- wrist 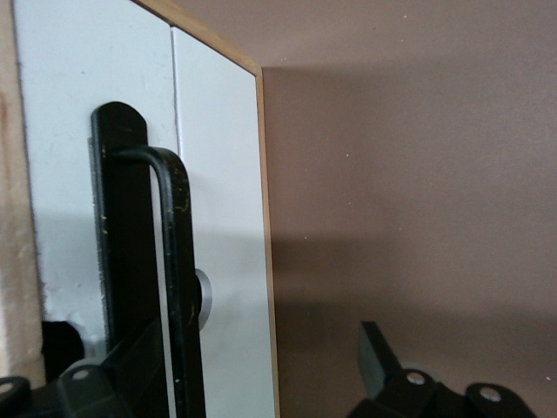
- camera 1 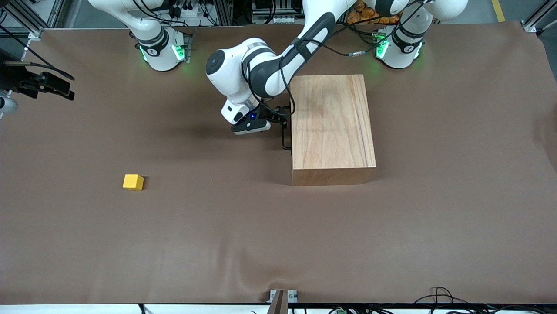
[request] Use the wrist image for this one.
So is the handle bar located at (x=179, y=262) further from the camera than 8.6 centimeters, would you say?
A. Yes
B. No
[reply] A. Yes
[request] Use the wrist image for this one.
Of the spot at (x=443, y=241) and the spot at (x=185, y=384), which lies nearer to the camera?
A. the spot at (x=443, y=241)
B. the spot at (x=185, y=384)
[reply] B. the spot at (x=185, y=384)
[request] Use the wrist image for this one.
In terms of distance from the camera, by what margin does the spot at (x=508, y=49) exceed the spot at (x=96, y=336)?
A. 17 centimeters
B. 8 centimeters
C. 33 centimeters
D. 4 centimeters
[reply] B. 8 centimeters
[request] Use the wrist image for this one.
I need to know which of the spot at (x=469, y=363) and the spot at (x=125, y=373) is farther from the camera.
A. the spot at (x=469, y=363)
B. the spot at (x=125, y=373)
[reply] A. the spot at (x=469, y=363)
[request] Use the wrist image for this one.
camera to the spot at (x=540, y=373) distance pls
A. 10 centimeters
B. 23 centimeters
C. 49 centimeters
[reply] B. 23 centimeters
